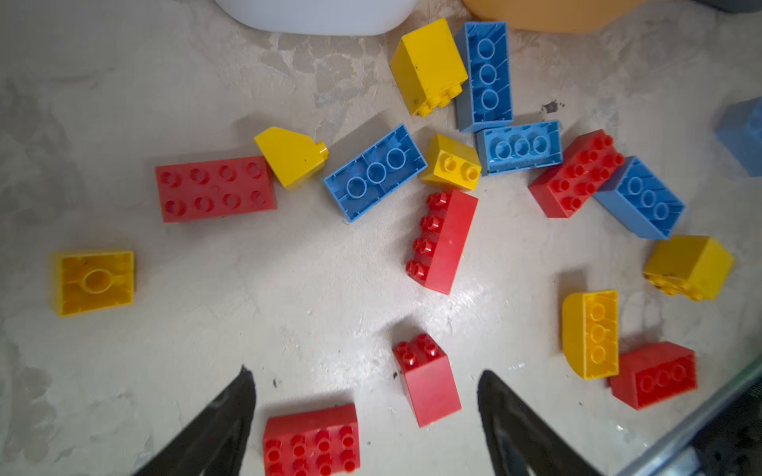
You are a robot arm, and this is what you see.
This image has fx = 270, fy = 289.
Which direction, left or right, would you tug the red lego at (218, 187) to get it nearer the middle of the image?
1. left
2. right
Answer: 2. right
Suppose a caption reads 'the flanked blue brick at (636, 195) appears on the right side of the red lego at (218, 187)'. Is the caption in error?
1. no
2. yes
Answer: 1. no
